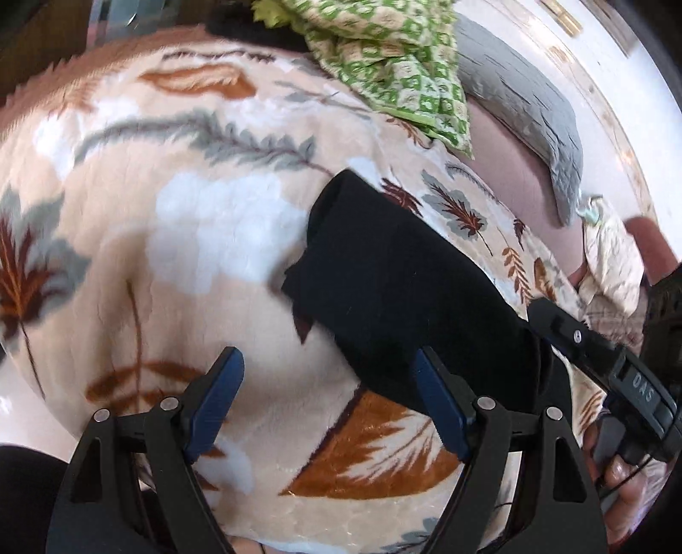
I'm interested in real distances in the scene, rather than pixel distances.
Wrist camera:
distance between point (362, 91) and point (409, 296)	15.7 inches.
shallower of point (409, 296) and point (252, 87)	Point (409, 296).
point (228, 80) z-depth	8.9 inches.
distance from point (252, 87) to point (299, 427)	13.3 inches.
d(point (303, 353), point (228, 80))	12.0 inches.
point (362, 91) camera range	14.7 inches.
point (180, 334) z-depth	4.4 inches.
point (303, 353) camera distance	5.4 inches.
